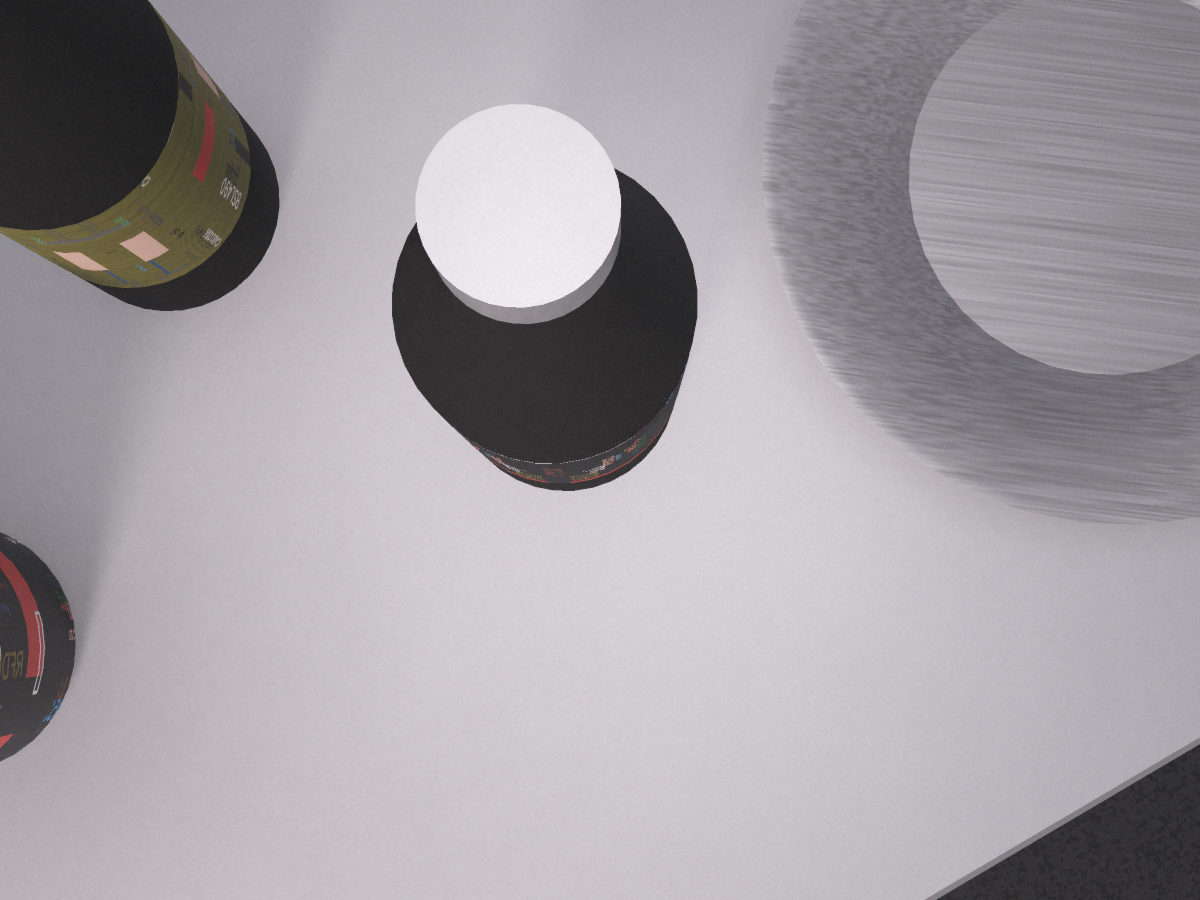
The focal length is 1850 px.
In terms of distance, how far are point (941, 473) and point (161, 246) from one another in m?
0.205

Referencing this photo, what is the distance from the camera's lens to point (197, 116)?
15.98 inches

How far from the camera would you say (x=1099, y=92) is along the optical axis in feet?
1.638

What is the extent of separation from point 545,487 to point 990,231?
0.138 meters

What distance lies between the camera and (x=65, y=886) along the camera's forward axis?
1.611ft

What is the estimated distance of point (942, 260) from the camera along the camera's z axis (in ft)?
1.629

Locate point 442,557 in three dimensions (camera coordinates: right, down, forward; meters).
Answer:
(-0.042, 0.029, 0.496)

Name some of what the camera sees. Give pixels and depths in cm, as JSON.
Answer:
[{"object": "bottle", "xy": [543, 299], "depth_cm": 26.8}]

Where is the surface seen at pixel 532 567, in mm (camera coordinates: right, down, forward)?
(-18, 32, 496)

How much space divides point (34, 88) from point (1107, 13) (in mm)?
295

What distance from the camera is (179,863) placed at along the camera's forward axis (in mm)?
491

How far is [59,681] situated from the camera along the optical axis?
480 millimetres

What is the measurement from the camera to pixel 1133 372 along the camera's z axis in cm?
49.4

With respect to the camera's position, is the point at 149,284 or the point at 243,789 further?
the point at 243,789

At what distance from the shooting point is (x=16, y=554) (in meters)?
0.476

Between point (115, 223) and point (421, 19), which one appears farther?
point (421, 19)

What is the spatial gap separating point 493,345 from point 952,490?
0.701 feet
